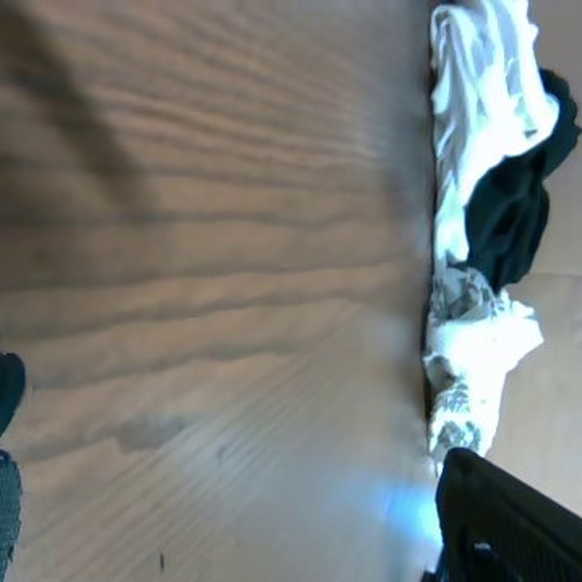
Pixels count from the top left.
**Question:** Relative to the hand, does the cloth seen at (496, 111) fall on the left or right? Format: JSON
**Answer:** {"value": "right"}

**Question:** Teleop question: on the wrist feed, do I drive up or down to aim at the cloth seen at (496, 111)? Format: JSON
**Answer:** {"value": "up"}

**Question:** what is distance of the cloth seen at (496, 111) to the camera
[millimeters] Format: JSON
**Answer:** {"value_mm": 406}

